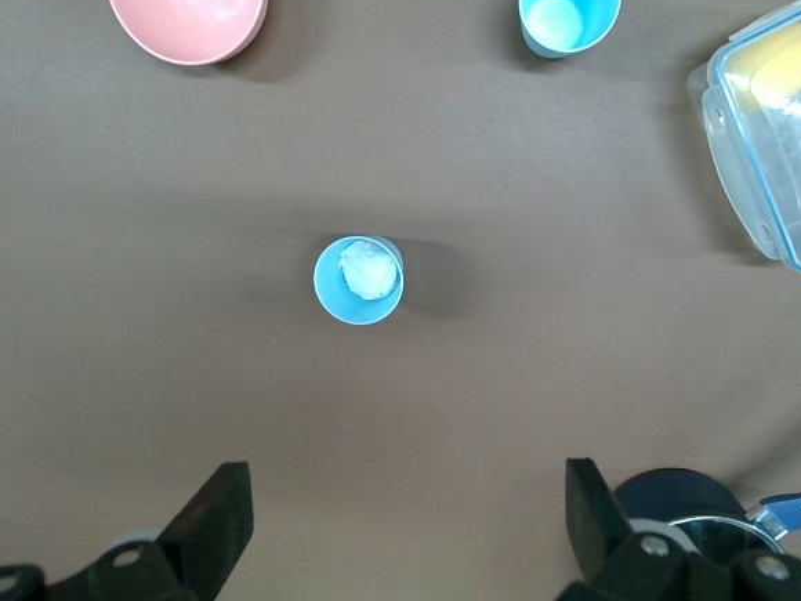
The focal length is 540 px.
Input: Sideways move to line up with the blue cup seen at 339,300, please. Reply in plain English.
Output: Relative to the jaws, the side-to-side position of the blue cup seen at 339,300 is 3.3 in to the left.
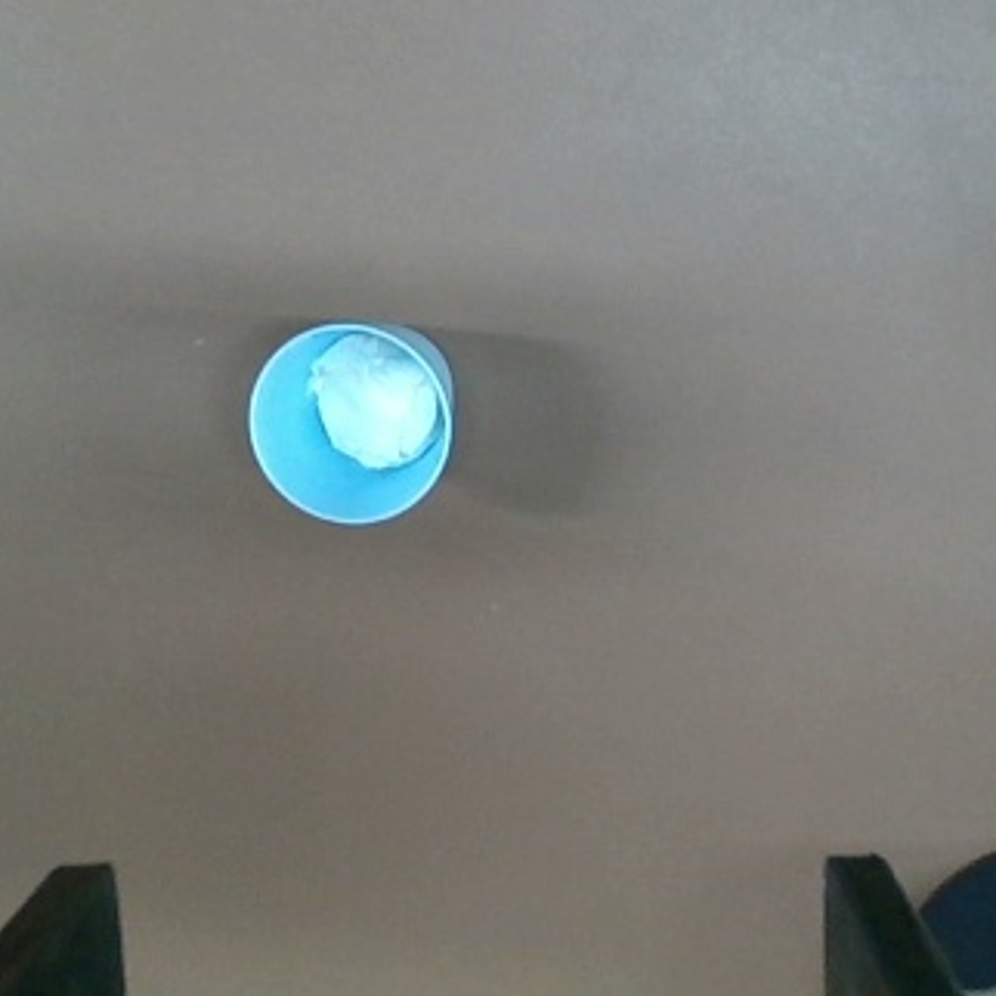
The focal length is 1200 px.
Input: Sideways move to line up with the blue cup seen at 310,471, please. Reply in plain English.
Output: Relative to the jaws, the side-to-side position of the blue cup seen at 310,471 is 3.4 in to the left.
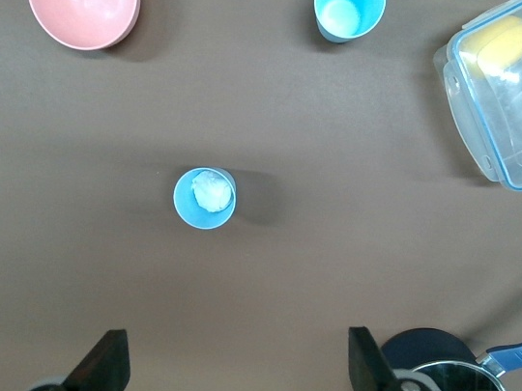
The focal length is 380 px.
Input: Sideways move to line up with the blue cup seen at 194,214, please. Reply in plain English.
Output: Relative to the jaws, the side-to-side position of the blue cup seen at 194,214 is 3.1 in to the left.
